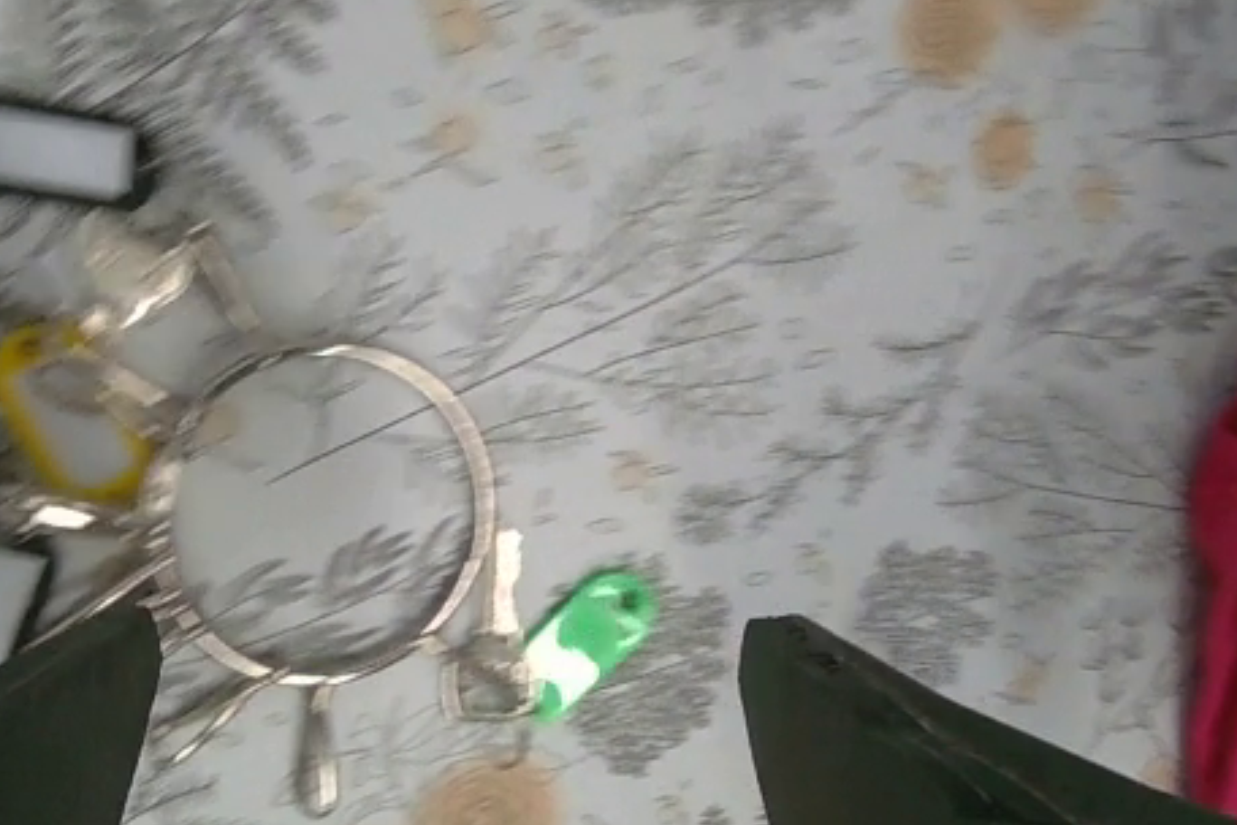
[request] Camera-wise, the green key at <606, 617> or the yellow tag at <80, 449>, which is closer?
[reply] yellow tag
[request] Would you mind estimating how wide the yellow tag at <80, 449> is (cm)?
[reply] 2.1
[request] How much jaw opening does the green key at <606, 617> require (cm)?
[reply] 2.2
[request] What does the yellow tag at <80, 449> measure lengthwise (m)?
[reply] 0.044
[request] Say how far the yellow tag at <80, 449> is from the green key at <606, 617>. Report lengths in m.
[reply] 0.138
